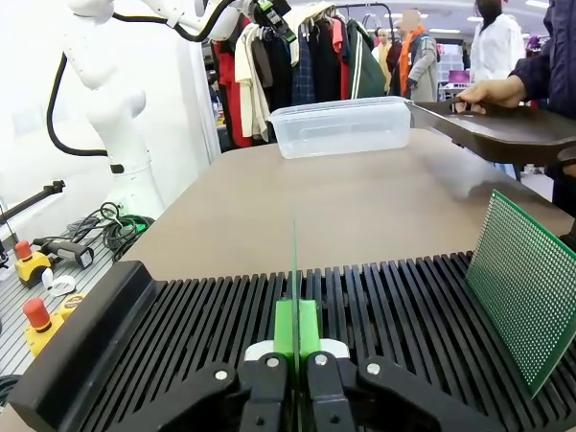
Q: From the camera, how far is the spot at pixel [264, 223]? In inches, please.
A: about 17.8 in
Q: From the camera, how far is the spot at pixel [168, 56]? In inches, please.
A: about 69.3 in
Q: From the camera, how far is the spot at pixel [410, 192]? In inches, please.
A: about 19.1 in
